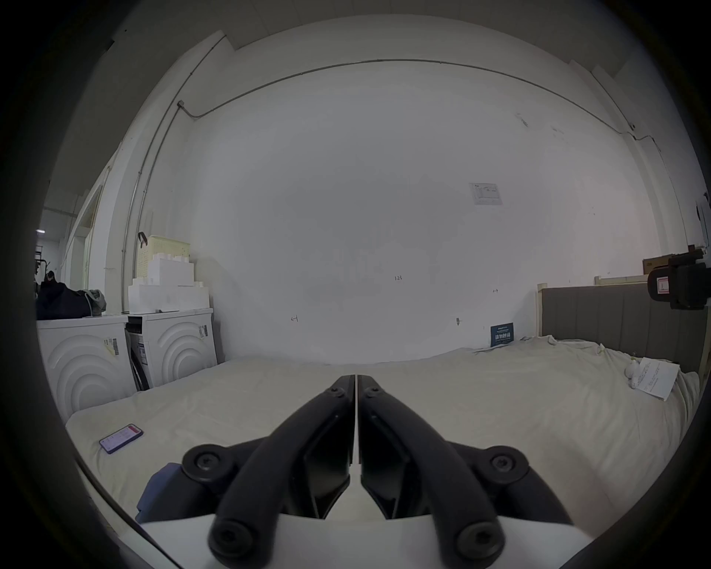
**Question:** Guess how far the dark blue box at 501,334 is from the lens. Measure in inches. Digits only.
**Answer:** 43.1

